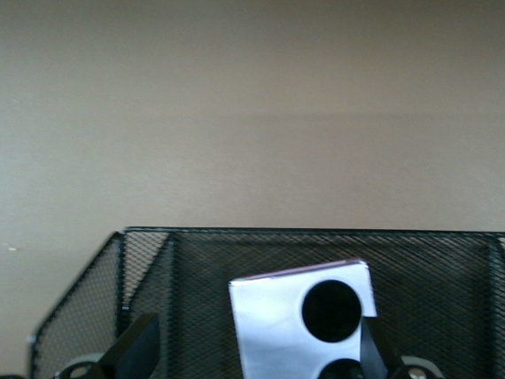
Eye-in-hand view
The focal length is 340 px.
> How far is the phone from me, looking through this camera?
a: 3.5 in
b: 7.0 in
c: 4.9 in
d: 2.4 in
b: 7.0 in
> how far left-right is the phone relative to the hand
0.7 in to the right
